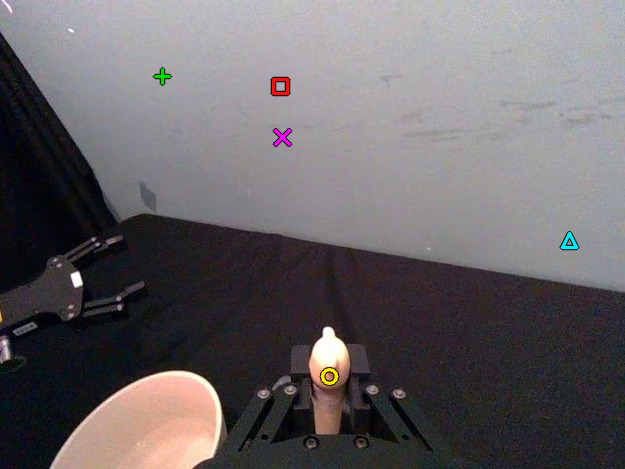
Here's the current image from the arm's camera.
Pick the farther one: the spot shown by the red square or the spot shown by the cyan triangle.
Of the spot shown by the red square and the spot shown by the cyan triangle, the one with the larger depth is the spot shown by the red square.

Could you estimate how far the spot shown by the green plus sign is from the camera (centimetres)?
The z-distance from the camera to the spot shown by the green plus sign is 57.1 cm.

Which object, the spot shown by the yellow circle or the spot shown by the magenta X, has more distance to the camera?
Ranking the spot shown by the yellow circle and the spot shown by the magenta X by depth, the farther comes out as the spot shown by the magenta X.

